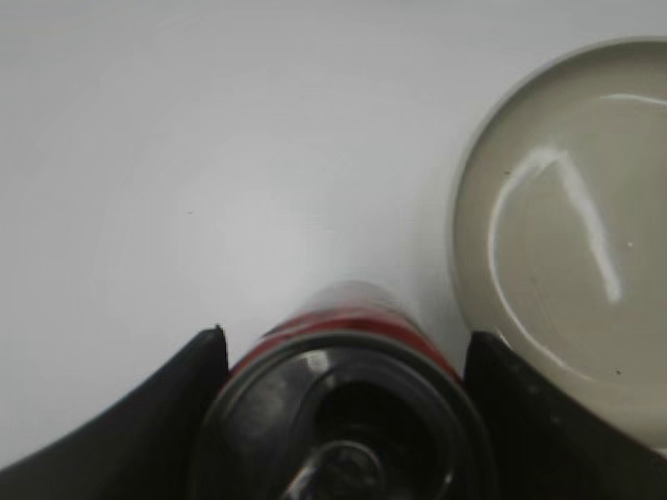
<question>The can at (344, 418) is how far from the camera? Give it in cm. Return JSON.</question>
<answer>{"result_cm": 8.7}</answer>
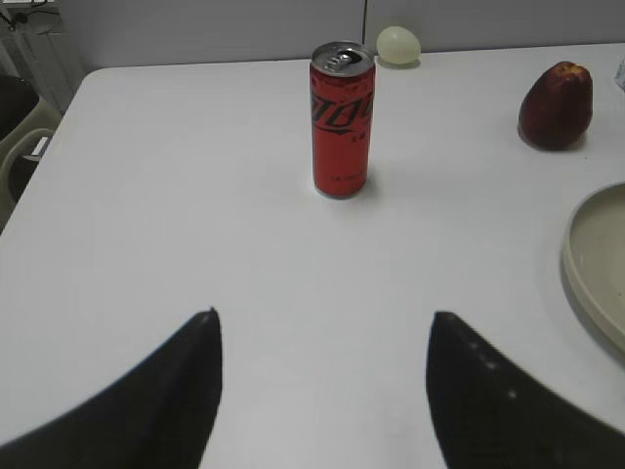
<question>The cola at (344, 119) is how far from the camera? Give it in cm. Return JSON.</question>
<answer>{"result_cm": 39.9}</answer>
